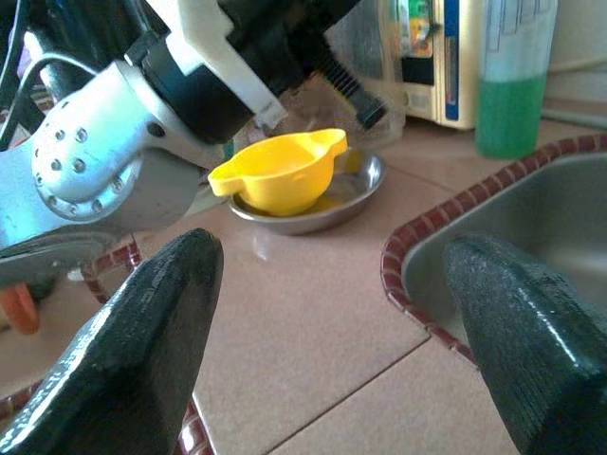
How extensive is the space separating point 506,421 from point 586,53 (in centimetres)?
54.3

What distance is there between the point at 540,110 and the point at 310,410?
36.0 cm

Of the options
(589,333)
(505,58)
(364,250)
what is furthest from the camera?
(505,58)

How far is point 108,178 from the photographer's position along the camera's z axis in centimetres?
15.9

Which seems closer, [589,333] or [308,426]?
[589,333]

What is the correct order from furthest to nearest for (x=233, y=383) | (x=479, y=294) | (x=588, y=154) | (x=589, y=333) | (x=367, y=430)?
1. (x=588, y=154)
2. (x=233, y=383)
3. (x=367, y=430)
4. (x=479, y=294)
5. (x=589, y=333)

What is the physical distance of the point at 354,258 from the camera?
315 millimetres

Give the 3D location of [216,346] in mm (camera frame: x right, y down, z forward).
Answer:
(-61, 86, 266)

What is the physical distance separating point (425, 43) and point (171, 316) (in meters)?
0.45

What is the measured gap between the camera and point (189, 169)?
177 millimetres

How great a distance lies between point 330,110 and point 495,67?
0.697ft

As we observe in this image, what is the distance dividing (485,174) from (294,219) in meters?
0.21

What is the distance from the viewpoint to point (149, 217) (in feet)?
0.59

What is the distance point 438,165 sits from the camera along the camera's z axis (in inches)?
16.45

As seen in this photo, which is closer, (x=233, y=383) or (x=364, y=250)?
(x=233, y=383)

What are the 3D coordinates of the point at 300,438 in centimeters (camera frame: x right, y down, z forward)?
(-0.2, 11.4, 20.0)

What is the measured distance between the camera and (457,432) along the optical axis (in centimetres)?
18.7

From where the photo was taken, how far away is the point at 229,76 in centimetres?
14.7

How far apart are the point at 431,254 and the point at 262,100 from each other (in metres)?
0.24

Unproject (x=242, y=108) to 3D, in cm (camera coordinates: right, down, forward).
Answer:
(-2.7, -4.9, 16.2)

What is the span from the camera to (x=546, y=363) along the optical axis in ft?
0.20

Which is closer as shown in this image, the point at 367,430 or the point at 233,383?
the point at 367,430

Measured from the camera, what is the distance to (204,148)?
0.558 ft
